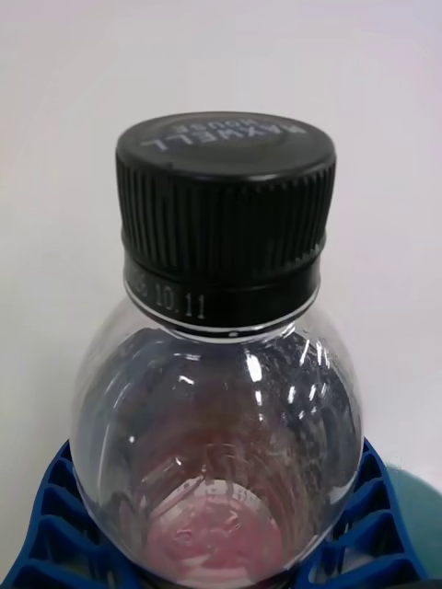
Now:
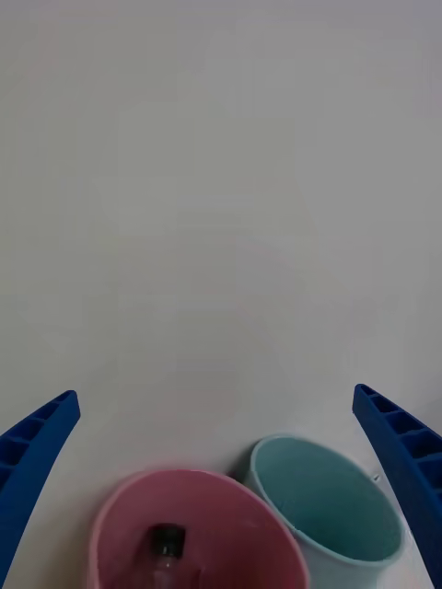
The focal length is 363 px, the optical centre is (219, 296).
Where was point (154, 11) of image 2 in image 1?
out of view
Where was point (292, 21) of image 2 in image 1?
out of view
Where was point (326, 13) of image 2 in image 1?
out of view
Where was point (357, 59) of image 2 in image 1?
out of view
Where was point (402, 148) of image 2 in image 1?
out of view
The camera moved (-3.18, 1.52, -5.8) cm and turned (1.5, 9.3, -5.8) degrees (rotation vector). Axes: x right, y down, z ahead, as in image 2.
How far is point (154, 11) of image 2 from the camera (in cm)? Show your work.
In image 1: out of view, so can't triangulate
Depth by eye ≈ 19.0 cm
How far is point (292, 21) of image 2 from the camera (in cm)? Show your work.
In image 1: out of view, so can't triangulate
Depth by eye ≈ 24.5 cm
